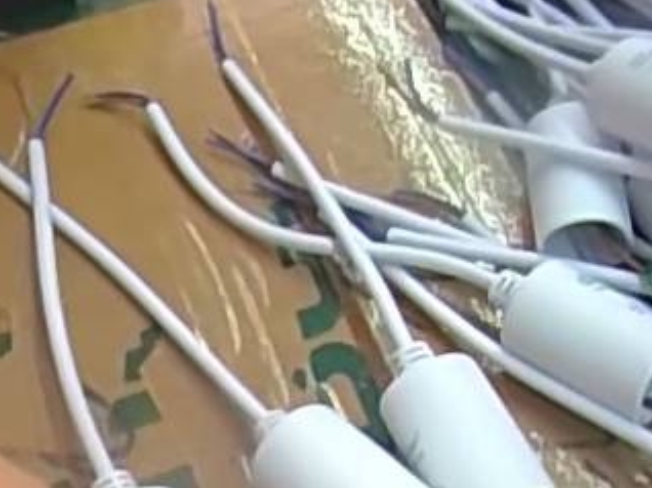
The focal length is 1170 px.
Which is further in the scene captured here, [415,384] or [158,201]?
[158,201]

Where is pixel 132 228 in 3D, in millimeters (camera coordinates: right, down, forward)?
(-58, -5, 356)

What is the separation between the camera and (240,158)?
0.367 metres

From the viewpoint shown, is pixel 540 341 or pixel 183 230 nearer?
pixel 540 341

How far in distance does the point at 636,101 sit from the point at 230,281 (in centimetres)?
12.6

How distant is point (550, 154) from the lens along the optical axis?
1.062ft

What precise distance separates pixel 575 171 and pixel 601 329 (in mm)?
50

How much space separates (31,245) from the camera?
35.7 centimetres

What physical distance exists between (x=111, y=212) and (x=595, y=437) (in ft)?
0.527

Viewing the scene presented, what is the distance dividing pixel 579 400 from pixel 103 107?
187 millimetres

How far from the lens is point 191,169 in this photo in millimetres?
367

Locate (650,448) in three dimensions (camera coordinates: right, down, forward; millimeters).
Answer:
(80, 50, 285)

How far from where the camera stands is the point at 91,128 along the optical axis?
0.388 m

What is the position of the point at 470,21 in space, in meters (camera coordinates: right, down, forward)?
(0.047, -0.072, 0.382)

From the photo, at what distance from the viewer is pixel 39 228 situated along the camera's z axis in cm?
35.9

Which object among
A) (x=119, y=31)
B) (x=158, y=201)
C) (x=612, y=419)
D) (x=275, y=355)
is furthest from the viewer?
(x=119, y=31)

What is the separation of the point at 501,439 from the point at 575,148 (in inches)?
3.45

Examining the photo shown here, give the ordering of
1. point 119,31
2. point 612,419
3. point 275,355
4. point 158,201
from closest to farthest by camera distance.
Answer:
point 612,419
point 275,355
point 158,201
point 119,31

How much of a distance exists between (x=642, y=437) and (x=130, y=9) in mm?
237

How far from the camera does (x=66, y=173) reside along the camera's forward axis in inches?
14.95

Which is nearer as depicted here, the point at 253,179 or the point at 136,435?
the point at 136,435

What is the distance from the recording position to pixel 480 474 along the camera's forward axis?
274mm

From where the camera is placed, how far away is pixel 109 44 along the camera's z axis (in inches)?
16.05
